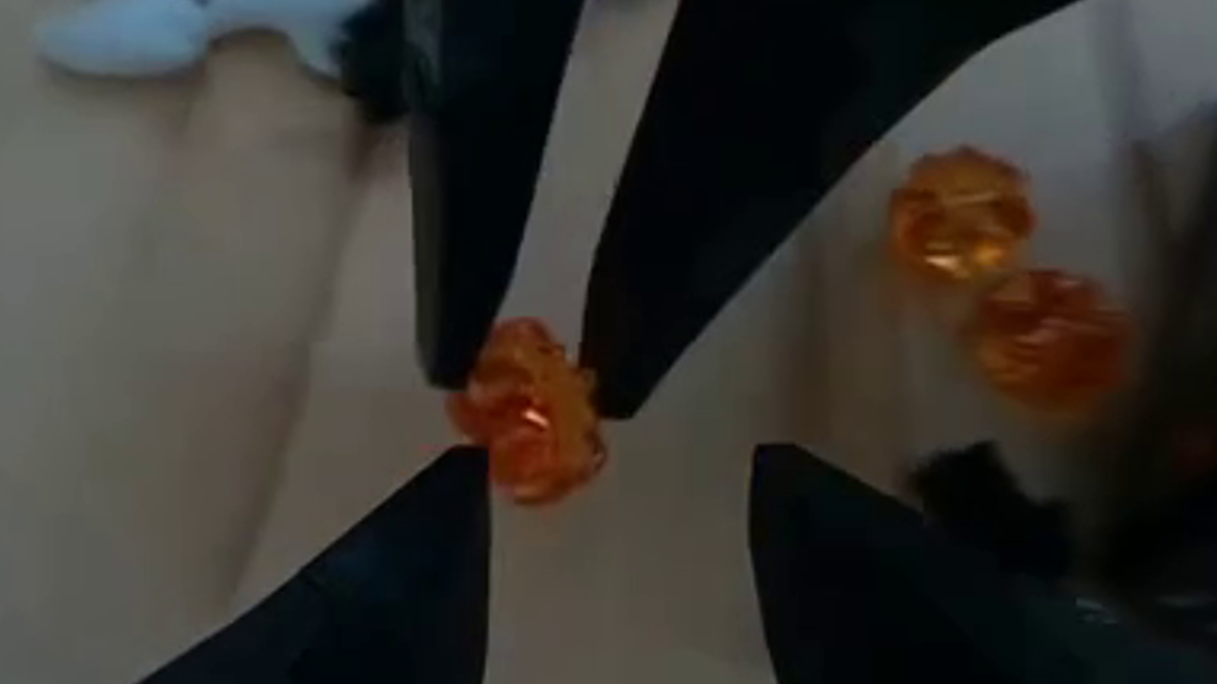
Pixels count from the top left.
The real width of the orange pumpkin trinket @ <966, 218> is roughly 2 cm.
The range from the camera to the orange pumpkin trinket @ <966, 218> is 18 cm.
